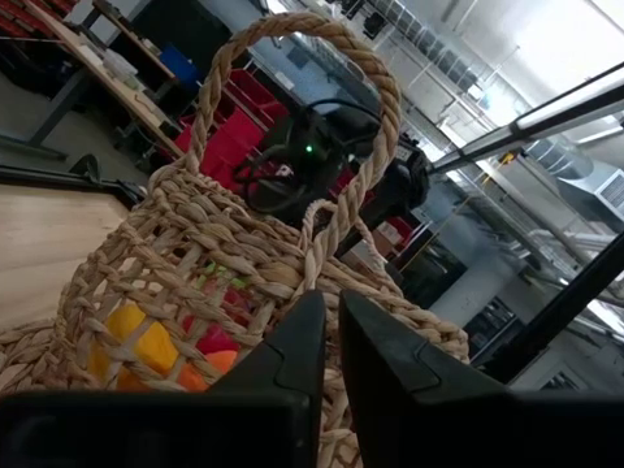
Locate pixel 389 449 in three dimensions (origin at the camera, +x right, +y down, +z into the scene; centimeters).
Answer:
(1.3, 3.6, 7.0)

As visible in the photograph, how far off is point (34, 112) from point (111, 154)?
0.600 metres

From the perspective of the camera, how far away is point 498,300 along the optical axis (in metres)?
4.141

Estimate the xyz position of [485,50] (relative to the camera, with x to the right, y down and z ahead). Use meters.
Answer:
(1.284, -1.365, 3.155)

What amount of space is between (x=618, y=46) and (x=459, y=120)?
1.460m

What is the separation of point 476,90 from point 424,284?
6.059ft

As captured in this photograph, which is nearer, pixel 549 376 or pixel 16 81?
pixel 16 81

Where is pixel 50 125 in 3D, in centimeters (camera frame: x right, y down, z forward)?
(-161.9, -67.0, 253.1)

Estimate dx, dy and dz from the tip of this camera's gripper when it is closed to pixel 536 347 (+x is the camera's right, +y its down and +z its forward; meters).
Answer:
(0.387, 0.180, 0.636)

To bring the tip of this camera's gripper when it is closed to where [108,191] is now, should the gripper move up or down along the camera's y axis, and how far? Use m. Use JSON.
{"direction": "up", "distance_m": 0.099}

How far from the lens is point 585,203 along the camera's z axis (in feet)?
9.206

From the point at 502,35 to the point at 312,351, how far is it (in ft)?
11.354

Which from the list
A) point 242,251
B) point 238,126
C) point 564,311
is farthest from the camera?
point 238,126

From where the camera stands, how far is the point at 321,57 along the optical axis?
4060 millimetres

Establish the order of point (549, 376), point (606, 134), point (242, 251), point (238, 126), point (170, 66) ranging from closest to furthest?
point (242, 251) < point (238, 126) < point (606, 134) < point (170, 66) < point (549, 376)

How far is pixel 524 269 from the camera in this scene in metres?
4.148

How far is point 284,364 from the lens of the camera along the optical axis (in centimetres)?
6.6

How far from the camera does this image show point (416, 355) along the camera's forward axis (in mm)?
70

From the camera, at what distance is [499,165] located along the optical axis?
11.844ft

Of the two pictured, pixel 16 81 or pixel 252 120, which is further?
pixel 16 81

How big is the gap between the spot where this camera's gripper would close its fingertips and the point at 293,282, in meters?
0.102

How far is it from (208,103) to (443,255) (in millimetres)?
4191

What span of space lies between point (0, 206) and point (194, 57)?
12.048 ft

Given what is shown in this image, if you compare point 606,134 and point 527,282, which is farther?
point 527,282

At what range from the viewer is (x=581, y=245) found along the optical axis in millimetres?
3298

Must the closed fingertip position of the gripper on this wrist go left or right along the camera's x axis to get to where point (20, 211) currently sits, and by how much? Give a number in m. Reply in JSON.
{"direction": "left", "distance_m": 0.359}

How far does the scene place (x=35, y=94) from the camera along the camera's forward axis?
10.553ft
